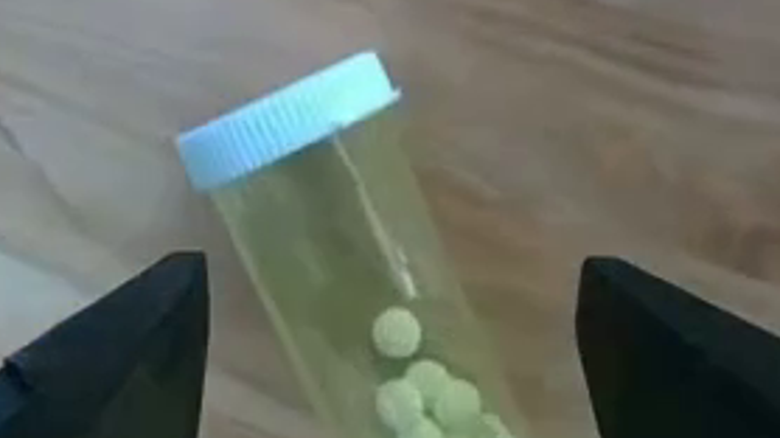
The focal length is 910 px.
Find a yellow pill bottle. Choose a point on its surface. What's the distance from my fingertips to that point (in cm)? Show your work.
Where the fingertips would meet: pixel (410, 298), depth ≈ 11.0 cm
Yellow pill bottle: pixel (298, 161), depth ≈ 11.9 cm
Forward = object depth − fingertip depth = 11.9 − 11.0 = 0.9 cm
Right of the fingertips ≈ -1.4 cm
Down from the fingertips ≈ -1.6 cm
Distance = √(forward² + right² + down²) = √(0.9² + (-1.4)² + (-1.6)²) = 2.3 cm
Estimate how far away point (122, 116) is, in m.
0.135
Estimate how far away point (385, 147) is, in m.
0.120
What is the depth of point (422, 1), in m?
0.122
